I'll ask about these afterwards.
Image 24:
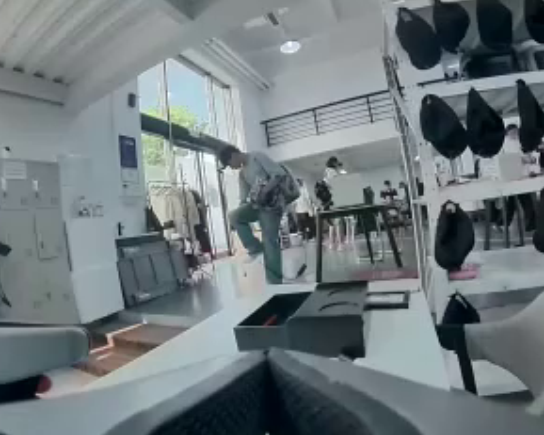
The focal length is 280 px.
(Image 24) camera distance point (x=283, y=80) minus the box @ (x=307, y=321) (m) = 6.27
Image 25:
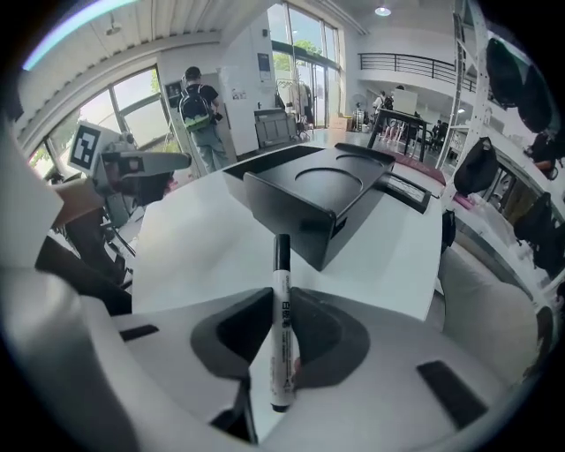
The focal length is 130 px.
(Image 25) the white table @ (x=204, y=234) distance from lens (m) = 0.21
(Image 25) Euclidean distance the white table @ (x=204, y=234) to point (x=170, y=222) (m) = 0.12
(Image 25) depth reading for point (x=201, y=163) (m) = 2.09
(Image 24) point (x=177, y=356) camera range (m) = 0.57
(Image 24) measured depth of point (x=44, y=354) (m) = 0.15
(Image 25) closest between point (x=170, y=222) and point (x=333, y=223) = point (x=333, y=223)
